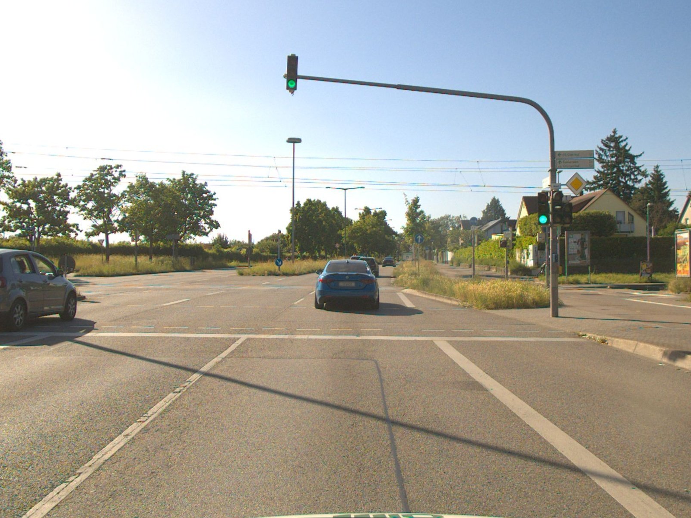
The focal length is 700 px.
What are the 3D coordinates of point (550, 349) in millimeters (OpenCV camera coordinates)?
(3409, 1438, 11569)

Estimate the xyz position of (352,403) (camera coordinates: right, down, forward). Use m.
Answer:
(0.07, 1.39, 7.05)

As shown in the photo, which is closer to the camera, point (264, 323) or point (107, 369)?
point (107, 369)

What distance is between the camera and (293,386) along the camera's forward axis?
8032mm

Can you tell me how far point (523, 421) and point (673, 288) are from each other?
86.2ft

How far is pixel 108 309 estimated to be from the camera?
737 inches

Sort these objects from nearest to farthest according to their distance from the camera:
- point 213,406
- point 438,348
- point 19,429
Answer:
1. point 19,429
2. point 213,406
3. point 438,348

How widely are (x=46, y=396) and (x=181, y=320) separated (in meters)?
8.61

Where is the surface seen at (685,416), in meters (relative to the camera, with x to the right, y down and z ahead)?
(3.30, 1.46, 6.76)

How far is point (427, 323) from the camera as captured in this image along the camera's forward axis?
51.8ft

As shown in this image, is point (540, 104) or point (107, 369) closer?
point (107, 369)

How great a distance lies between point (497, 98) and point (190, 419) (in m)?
13.8

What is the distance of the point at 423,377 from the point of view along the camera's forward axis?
883 cm

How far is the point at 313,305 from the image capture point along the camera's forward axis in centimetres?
2128

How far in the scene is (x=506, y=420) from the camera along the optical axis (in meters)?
6.48

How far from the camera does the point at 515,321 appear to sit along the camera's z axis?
1662 centimetres

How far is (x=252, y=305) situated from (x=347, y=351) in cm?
996

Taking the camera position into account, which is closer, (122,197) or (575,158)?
(575,158)

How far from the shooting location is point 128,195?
3073 inches

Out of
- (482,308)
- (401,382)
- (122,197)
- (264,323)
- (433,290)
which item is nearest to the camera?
(401,382)

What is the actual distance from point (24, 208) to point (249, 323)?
60.2 meters

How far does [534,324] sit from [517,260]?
36.3m

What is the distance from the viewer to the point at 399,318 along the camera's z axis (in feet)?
55.4
